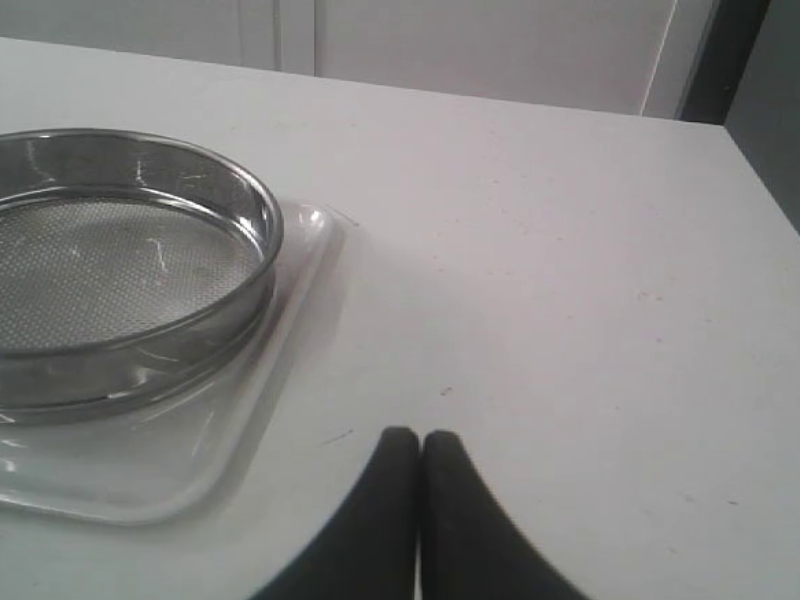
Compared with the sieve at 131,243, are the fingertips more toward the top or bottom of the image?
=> Bottom.
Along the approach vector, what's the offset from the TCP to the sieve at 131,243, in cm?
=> 29.7 centimetres.
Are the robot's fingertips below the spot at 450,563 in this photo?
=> No.
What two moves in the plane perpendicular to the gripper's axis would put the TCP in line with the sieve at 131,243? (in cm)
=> Left by 17.1 centimetres, down by 3.8 centimetres.
